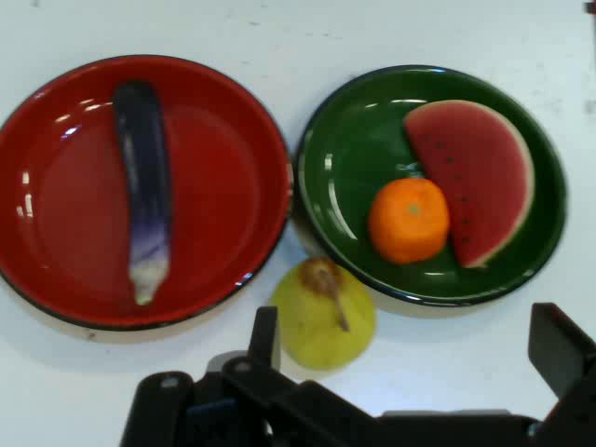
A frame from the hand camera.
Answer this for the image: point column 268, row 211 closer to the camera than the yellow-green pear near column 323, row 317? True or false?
False

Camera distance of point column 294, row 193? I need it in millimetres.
The depth is 476 mm.

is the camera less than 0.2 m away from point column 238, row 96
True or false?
False

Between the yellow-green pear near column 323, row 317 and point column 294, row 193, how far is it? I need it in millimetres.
Around 141 mm, point to point.

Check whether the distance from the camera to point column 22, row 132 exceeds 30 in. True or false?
False

